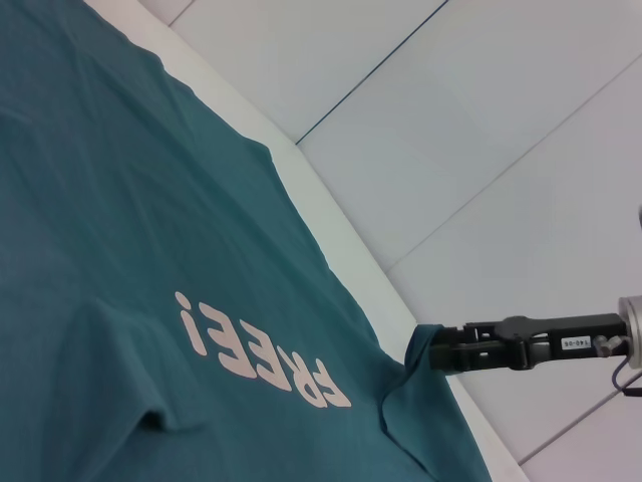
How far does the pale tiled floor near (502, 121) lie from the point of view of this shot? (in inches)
approximately 41.0in
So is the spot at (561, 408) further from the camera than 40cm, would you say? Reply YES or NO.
YES
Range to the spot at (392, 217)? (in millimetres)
approximately 1098mm
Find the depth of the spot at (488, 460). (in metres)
approximately 0.712m
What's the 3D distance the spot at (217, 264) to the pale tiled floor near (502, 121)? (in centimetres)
approximately 75.0cm
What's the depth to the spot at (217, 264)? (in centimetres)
approximately 43.7cm
